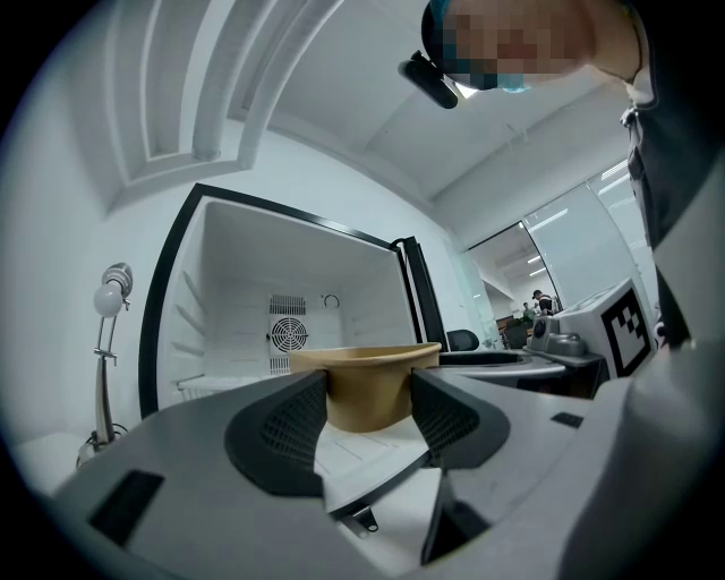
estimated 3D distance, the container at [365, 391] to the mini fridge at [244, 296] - 38 cm
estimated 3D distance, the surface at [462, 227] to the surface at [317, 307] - 267 cm
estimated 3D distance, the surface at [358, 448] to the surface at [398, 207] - 164 cm
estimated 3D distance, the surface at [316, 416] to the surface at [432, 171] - 301 cm
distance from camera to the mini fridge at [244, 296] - 34 cm
